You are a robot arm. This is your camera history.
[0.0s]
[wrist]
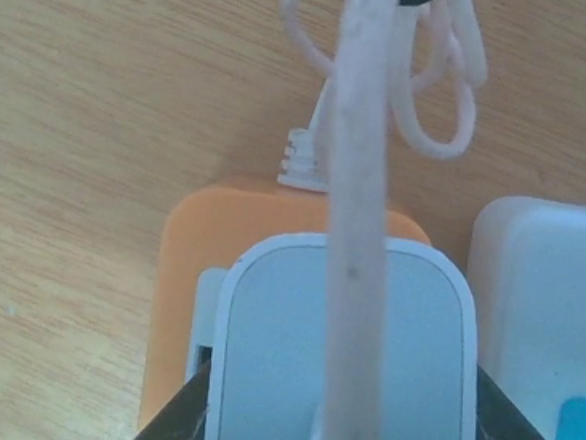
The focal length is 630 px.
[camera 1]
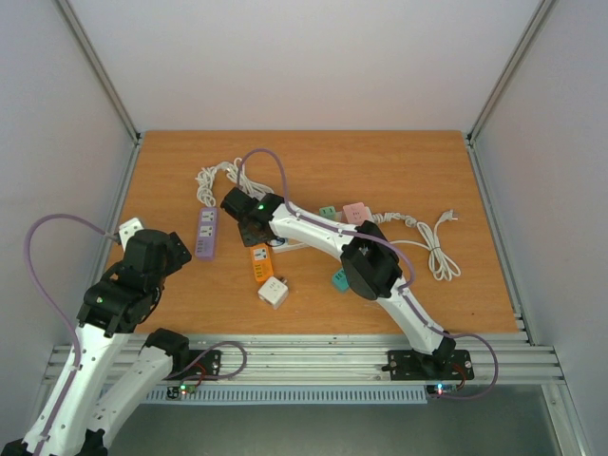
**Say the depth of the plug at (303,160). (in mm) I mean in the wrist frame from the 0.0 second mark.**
121 millimetres

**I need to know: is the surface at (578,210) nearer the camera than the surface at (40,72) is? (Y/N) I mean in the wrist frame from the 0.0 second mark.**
Y

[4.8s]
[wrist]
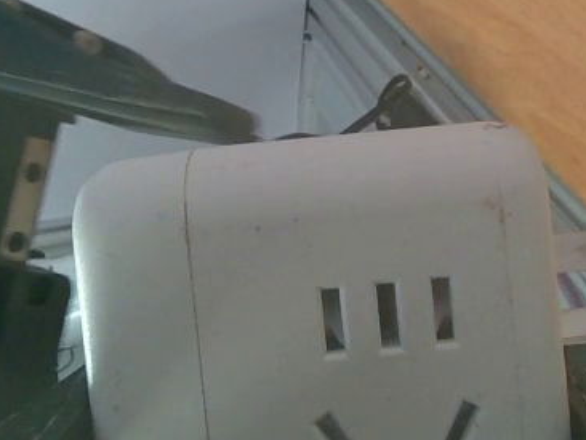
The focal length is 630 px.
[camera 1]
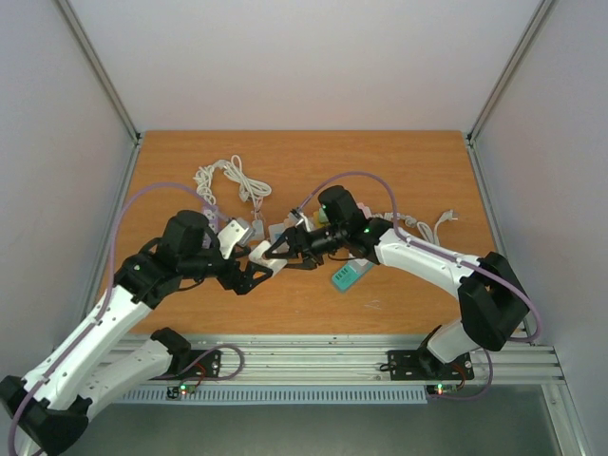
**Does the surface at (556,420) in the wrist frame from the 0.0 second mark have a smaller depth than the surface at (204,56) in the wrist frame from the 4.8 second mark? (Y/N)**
Y

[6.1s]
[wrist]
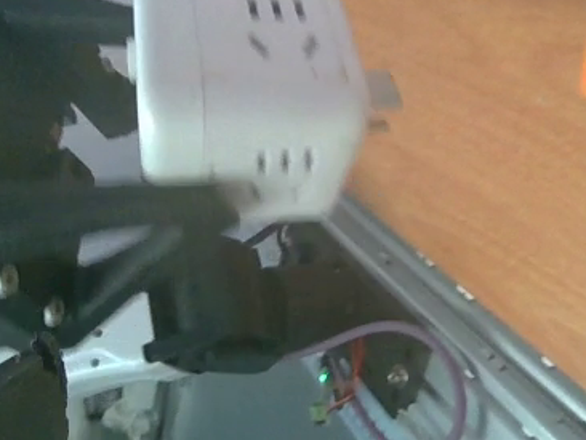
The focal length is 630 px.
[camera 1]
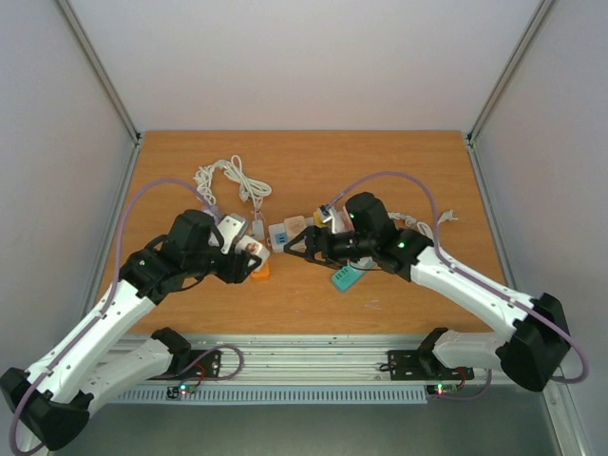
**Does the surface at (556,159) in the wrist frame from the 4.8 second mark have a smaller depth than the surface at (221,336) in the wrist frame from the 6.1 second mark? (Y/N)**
Y

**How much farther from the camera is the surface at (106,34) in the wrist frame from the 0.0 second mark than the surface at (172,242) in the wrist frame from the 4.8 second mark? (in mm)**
65 millimetres

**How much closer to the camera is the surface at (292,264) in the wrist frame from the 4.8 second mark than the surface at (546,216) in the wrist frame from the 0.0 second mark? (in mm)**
37 millimetres

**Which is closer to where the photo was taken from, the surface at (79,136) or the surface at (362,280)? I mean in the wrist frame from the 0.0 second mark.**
the surface at (362,280)

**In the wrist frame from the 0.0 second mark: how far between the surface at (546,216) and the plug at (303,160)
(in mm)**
46 millimetres

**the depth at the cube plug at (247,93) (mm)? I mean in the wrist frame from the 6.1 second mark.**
148 millimetres

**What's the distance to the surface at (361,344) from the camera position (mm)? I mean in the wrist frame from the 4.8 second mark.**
73 millimetres

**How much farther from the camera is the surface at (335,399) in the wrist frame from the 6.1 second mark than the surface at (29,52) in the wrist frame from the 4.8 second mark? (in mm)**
355 millimetres

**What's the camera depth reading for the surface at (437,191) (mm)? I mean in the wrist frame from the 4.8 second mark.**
73 millimetres

